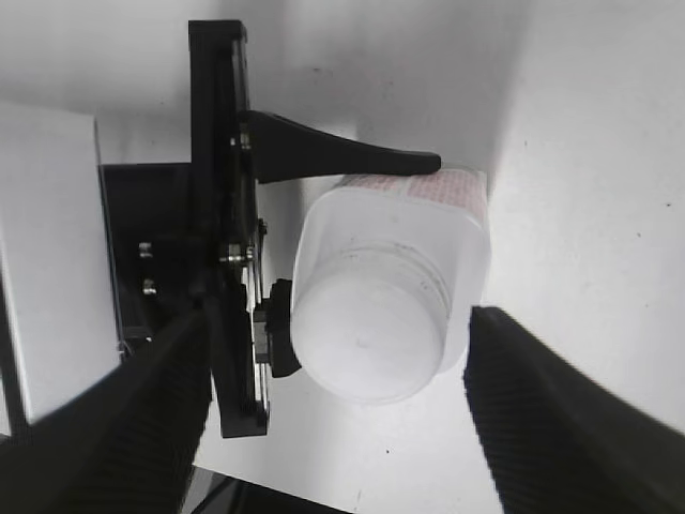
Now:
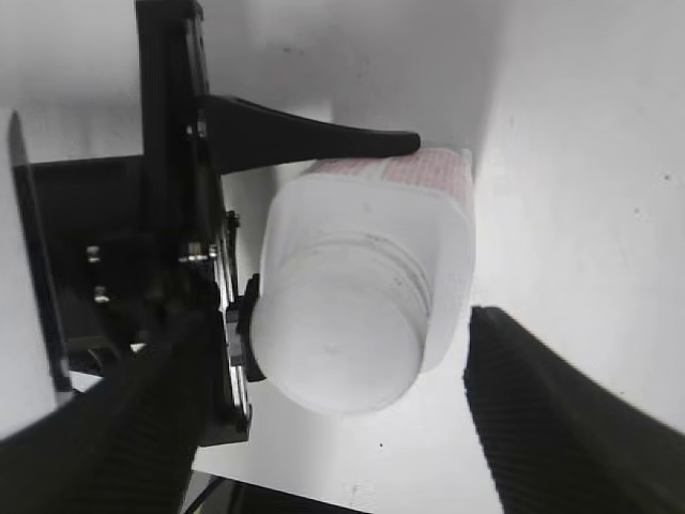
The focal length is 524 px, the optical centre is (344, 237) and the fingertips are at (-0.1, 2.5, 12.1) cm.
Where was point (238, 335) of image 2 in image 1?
[265, 334]
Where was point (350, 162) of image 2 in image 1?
[379, 178]
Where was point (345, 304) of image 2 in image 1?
[376, 303]
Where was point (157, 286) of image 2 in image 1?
[200, 282]
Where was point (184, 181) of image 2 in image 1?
[226, 188]
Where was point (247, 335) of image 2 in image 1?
[286, 329]
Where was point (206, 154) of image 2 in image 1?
[245, 165]
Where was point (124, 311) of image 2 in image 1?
[169, 304]
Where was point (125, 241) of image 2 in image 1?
[176, 239]
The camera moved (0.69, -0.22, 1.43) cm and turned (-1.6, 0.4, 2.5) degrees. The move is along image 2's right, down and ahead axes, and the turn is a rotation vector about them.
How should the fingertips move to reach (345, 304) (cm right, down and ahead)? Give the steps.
Match in image 1: (376, 303)
Lens distortion: small
Without the rotation = (376, 303) rotated by (1.6, -0.4, -2.5) degrees = (375, 287)
Parallax in x = 375 - 345 = 30 px
Pixels from centre = 375 - 344 = 31 px
Depth = (focal length × move right - pixels from centre × move ahead) / parallax = (524 × 0.69 - 31 × 1.43) / 30 = (361.56 - 44.33) / 30 = 317.23 / 30 = 10.6 cm
Right of the camera = (x - centre x) × depth / focal length = (345 - 344) × 10.6 / 524 = 0.0 cm
Down from the camera = (y - centre y) × depth / focal length = (304 - 237) × 10.6 / 524 = 1.4 cm
From the fingertips = (right, down, depth) - fingertips = (0.0, 1.4, 10.6) - (-0.1, 2.5, 12.1) = (0.1, -1.1, -1.5) cm
Would the fingertips close on that exact spot? maybe
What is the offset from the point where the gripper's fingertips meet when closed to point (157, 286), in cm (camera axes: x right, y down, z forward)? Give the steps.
Match in image 1: (200, 282)
Lens distortion: small
Without the rotation = (200, 282) rotated by (1.6, -0.4, -2.5) degrees = (198, 274)
Parallax in x = 198 - 157 = 41 px
Pixels from centre = 198 - 344 = -146 px
Depth = (focal length × move right - pixels from centre × move ahead) / parallax = (524 × 0.69 - (-146) × 1.43) / 41 = (361.56 - (-208.78)) / 41 = 570.34 / 41 = 13.9 cm
Right of the camera = (x - centre x) × depth / focal length = (157 - 344) × 13.9 / 524 = -5.0 cm
Down from the camera = (y - centre y) × depth / focal length = (286 - 237) × 13.9 / 524 = 1.3 cm
From the fingertips = (right, down, depth) - fingertips = (-5.0, 1.3, 13.9) - (-0.1, 2.5, 12.1) = (-4.9, -1.2, 1.8) cm
Would the fingertips close on that exact spot? no
